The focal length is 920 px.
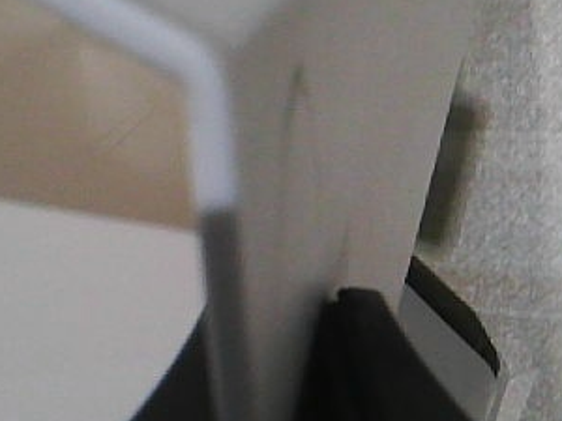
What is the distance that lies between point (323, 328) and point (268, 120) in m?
0.028

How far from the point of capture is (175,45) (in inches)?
3.06

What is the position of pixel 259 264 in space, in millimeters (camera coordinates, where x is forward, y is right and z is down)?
(94, -2, 5)

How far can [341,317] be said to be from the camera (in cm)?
10.7

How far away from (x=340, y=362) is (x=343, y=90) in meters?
0.045

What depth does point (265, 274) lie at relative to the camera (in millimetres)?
96

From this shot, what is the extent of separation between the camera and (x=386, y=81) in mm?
165

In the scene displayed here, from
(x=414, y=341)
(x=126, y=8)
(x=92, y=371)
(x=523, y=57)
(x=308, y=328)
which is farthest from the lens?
(x=523, y=57)

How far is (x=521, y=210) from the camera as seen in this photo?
2.589 feet

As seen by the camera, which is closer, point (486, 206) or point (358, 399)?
point (358, 399)

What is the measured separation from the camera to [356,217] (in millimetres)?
158

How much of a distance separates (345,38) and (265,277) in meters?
0.042

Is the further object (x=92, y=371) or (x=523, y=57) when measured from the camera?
(x=523, y=57)

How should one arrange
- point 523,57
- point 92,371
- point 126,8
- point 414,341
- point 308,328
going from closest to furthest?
1. point 126,8
2. point 308,328
3. point 92,371
4. point 414,341
5. point 523,57

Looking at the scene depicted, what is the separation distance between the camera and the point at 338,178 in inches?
5.32

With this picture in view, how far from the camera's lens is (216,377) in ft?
0.304

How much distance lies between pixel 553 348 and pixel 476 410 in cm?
29.0

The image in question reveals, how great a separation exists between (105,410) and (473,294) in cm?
59.7

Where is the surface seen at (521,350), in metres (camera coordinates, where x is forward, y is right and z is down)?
(0.814, 0.208, 0.120)

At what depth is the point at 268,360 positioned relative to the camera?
9.8 centimetres

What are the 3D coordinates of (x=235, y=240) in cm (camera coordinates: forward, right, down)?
(8.6, -0.4, 0.3)

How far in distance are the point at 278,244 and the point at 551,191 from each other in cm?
71.4

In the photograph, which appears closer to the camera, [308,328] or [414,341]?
[308,328]
